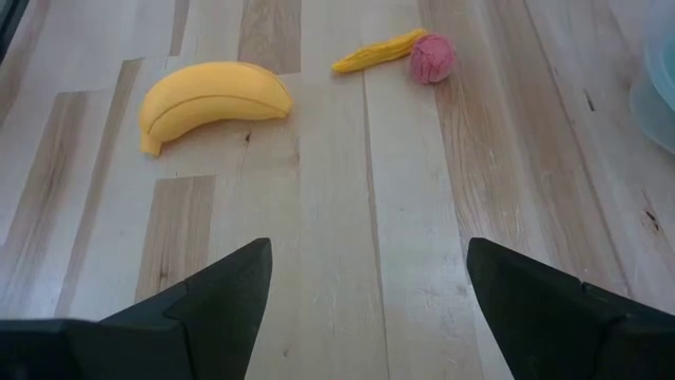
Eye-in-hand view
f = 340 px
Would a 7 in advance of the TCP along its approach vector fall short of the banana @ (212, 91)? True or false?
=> false
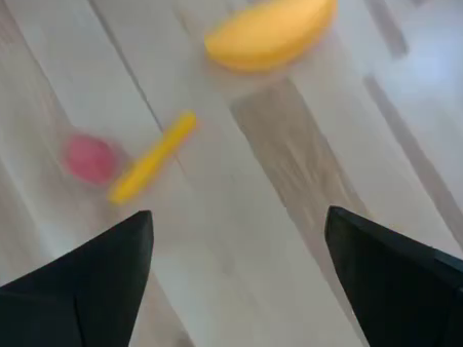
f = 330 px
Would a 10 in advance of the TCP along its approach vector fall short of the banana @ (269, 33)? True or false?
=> false
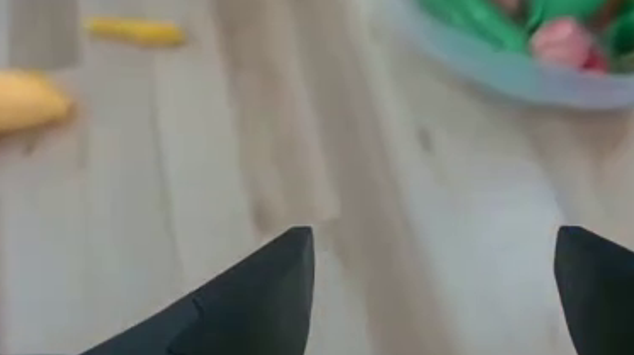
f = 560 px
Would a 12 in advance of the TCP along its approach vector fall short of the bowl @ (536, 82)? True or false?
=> false
